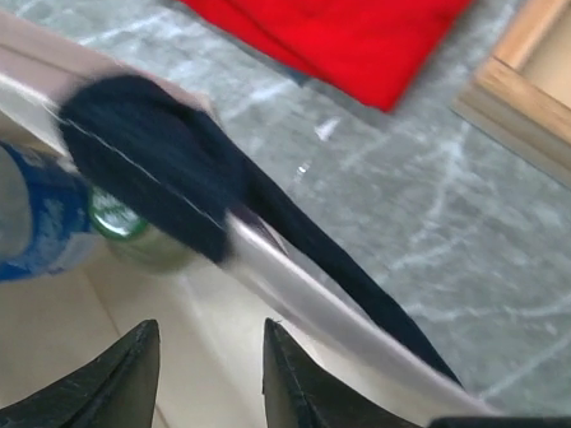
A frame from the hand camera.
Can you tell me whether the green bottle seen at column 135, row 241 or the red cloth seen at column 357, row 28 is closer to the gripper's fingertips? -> The green bottle.
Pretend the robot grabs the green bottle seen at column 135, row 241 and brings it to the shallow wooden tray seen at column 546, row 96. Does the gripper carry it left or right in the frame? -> Right.
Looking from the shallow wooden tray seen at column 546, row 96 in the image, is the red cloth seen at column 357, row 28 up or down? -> Up.
